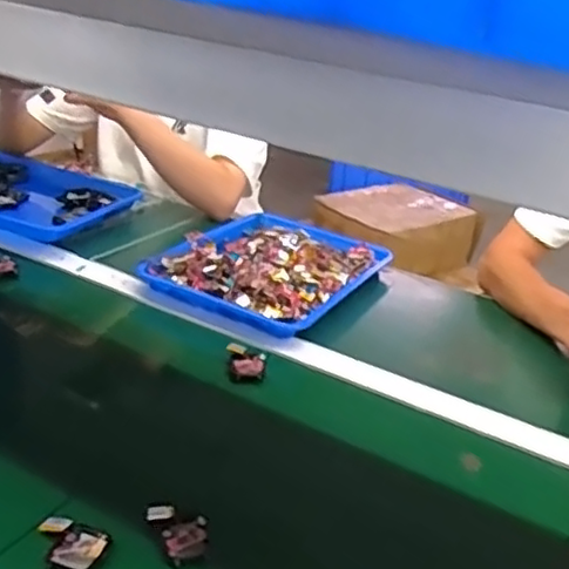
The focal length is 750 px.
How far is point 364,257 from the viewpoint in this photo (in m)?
1.06

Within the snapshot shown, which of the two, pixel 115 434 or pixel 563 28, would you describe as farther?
pixel 115 434

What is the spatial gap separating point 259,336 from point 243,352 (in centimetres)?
6.2

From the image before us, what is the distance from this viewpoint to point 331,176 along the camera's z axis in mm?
2806

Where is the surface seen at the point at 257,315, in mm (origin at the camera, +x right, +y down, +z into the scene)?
(-32, 34, 887)

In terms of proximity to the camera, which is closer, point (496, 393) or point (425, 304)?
point (496, 393)

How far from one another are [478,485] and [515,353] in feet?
0.89

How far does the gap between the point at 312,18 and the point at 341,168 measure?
2.50 metres

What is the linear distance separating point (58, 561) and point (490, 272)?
0.67 meters

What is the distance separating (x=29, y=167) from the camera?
1.25 metres

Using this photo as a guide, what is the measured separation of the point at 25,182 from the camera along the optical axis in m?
1.21

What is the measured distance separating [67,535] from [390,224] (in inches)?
79.74

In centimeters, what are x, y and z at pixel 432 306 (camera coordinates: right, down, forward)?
(19.8, 2.8, 101.4)

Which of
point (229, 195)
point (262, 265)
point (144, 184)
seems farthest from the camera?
point (144, 184)

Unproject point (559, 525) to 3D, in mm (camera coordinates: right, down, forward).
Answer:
(236, 204, 670)

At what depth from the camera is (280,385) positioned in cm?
80.6

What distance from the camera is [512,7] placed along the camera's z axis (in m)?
0.23

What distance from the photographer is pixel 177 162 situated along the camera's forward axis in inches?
44.97

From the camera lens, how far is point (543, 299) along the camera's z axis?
916mm

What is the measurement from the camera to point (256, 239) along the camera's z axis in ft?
3.54

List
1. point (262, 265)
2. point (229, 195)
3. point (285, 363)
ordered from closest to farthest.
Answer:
point (285, 363), point (262, 265), point (229, 195)

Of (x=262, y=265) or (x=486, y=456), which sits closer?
(x=486, y=456)

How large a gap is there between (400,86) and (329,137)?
0.04 m
